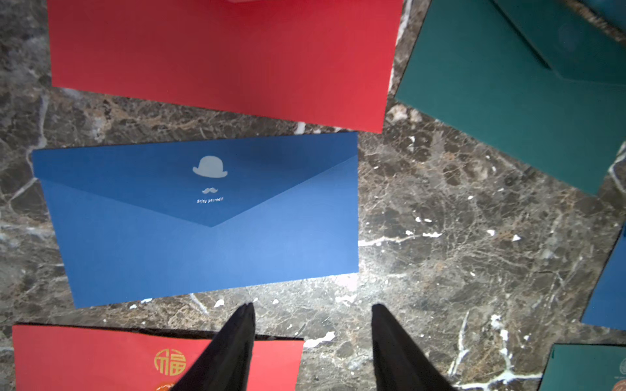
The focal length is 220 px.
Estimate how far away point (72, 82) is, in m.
0.139
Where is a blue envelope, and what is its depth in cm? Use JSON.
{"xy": [194, 216], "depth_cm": 15.7}
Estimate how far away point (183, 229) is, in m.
0.164
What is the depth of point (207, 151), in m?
0.156
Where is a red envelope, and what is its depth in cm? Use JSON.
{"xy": [296, 60], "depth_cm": 15.3}
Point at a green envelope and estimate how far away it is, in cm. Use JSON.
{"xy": [516, 72], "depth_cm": 17.4}
